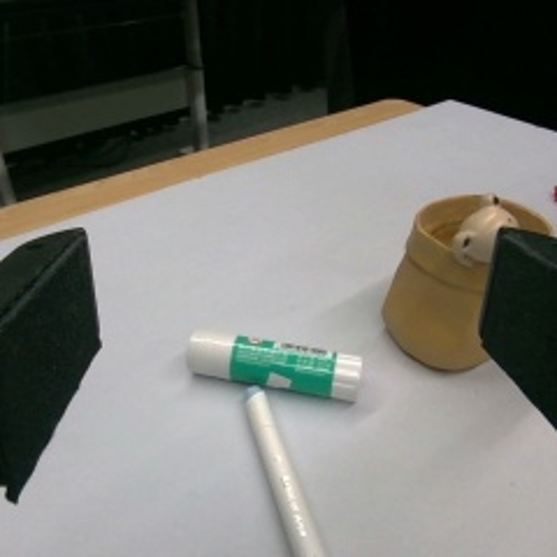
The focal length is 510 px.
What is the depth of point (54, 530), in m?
0.223
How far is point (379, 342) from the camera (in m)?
0.316
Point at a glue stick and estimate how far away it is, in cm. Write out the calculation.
Position in the image: (254, 360)
Endpoints: (190, 349), (358, 380)
Size in pixels = sqrt((358 - 190)^2 + (380 - 349)^2) = 171 px
True size: about 9.4 cm
Distance = focal length * true size / size in pixels = 510 * 9.4 / 171 = 28.0 cm
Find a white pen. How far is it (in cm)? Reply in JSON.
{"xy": [291, 502], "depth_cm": 22.5}
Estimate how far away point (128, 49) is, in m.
2.038
